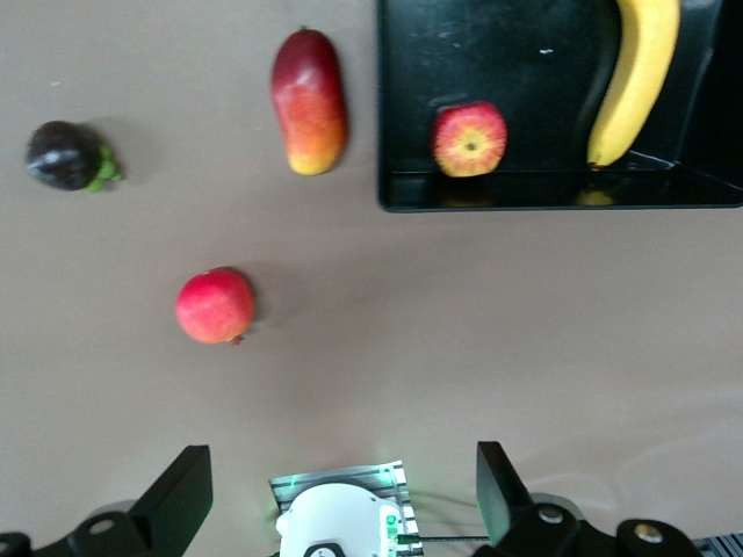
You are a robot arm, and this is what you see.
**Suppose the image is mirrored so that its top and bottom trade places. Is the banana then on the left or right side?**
right

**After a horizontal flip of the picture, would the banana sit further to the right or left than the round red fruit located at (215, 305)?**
left

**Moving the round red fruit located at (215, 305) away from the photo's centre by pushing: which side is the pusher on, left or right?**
right

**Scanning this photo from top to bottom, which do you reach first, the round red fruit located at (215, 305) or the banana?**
the banana

